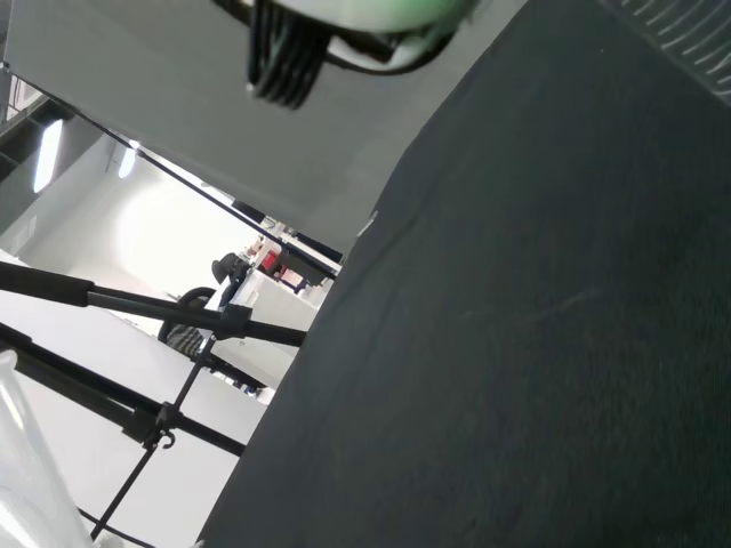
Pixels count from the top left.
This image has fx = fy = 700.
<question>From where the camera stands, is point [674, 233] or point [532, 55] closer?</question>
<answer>point [674, 233]</answer>
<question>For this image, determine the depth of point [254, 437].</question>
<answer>64 cm</answer>
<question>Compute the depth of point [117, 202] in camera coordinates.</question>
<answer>587 cm</answer>
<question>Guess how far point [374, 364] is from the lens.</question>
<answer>42 cm</answer>
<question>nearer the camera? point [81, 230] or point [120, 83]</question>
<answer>point [120, 83]</answer>
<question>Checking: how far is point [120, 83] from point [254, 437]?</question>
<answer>121 cm</answer>
